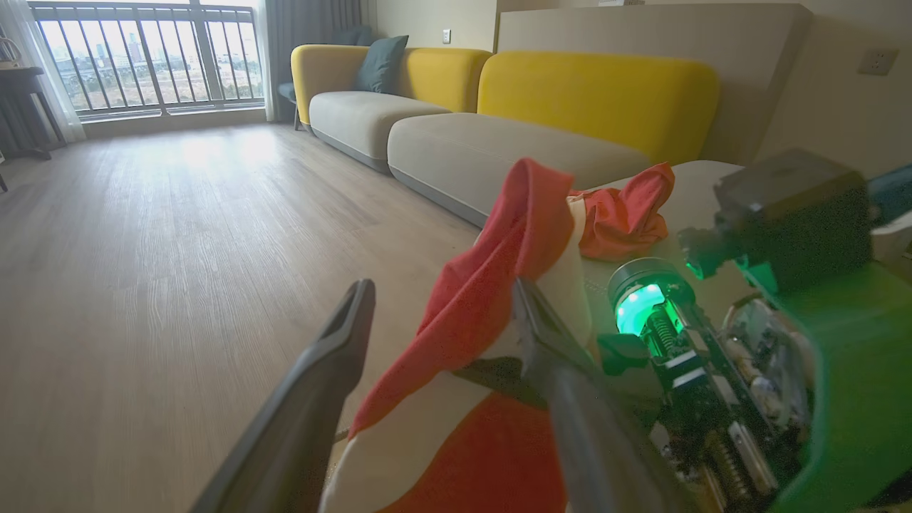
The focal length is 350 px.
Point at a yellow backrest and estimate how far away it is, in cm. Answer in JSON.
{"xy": [635, 100], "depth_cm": 141.6}
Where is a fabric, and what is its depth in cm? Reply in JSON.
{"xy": [378, 73], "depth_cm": 251.0}
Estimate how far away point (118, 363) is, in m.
0.79
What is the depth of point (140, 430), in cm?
65.6
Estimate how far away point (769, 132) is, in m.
1.50
